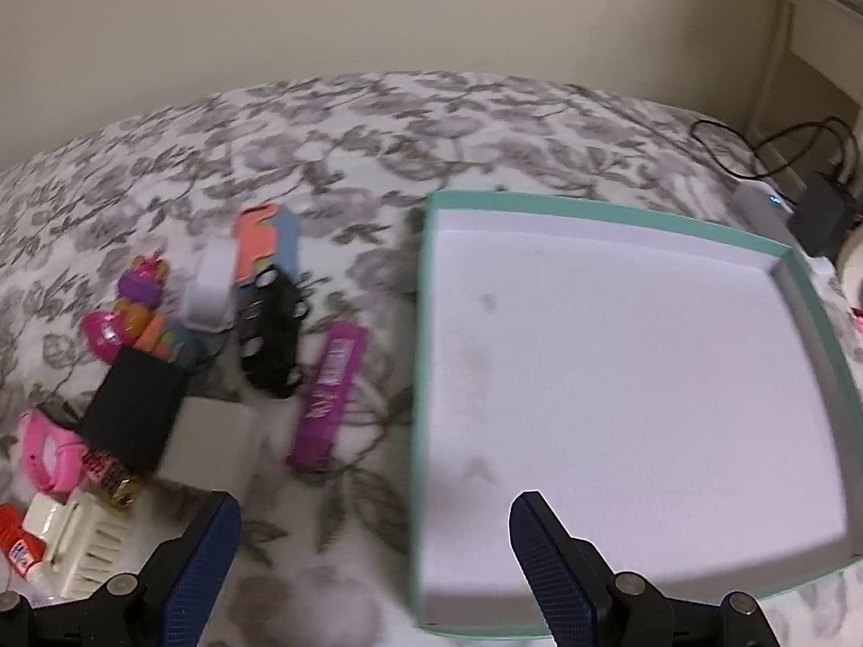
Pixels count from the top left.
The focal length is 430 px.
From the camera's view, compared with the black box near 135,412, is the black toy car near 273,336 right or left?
right
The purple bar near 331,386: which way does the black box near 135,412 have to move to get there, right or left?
right
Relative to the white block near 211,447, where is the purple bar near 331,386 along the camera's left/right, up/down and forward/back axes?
0.050 m to the right, 0.026 m up, 0.026 m forward
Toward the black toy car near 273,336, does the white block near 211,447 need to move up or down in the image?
up
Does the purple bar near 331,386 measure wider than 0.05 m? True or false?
false
